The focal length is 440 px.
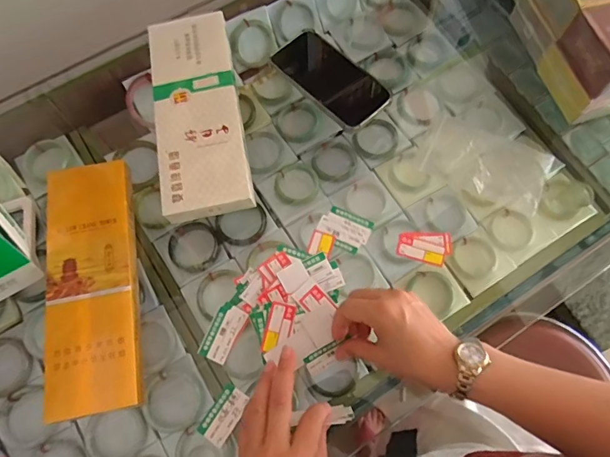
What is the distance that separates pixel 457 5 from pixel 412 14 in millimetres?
77

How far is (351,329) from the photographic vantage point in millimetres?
442

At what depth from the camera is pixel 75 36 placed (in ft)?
7.441

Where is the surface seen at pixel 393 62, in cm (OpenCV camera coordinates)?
(13.9, -26.1, 69.4)

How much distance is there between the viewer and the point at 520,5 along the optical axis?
1.891 feet

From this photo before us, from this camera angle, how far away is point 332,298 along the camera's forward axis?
1.572ft

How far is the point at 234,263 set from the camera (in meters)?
0.612

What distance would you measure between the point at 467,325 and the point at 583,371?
1.575 feet

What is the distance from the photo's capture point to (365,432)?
3.786ft

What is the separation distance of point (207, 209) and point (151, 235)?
0.156m

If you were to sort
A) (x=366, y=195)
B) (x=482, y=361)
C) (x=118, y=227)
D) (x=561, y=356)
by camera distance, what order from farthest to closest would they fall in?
(x=561, y=356) → (x=366, y=195) → (x=118, y=227) → (x=482, y=361)

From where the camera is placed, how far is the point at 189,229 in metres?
0.607

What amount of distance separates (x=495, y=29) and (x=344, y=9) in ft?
0.807

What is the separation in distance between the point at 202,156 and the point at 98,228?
140 millimetres

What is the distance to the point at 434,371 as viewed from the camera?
370 millimetres

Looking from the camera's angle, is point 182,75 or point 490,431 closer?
point 490,431

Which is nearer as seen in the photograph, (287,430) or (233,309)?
(287,430)

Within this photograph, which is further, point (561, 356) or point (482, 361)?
point (561, 356)

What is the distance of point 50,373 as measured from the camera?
0.434m

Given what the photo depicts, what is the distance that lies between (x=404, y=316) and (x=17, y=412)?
0.491m

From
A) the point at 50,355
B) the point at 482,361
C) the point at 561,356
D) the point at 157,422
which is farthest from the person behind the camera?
the point at 561,356

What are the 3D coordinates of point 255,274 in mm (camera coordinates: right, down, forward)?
(-55, 50, 486)

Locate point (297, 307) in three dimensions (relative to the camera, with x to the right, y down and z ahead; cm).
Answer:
(-0.8, 8.3, 46.7)
